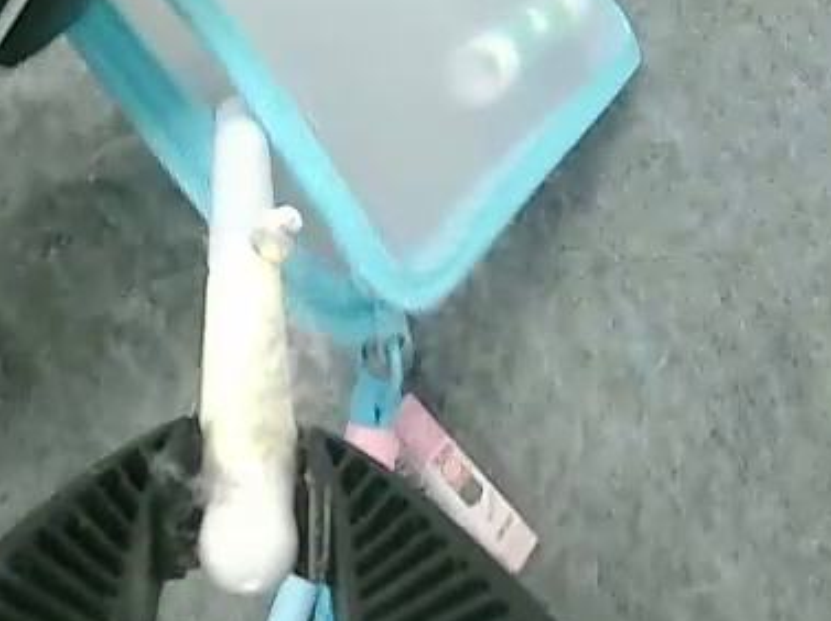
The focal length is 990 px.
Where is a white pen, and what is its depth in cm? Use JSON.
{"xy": [245, 410], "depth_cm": 13.8}
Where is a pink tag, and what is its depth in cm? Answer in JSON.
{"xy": [450, 476], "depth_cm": 30.0}
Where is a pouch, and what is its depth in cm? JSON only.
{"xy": [364, 14], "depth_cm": 27.3}
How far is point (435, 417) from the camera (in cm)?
31.6
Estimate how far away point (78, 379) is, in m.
0.292
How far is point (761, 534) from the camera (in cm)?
33.0
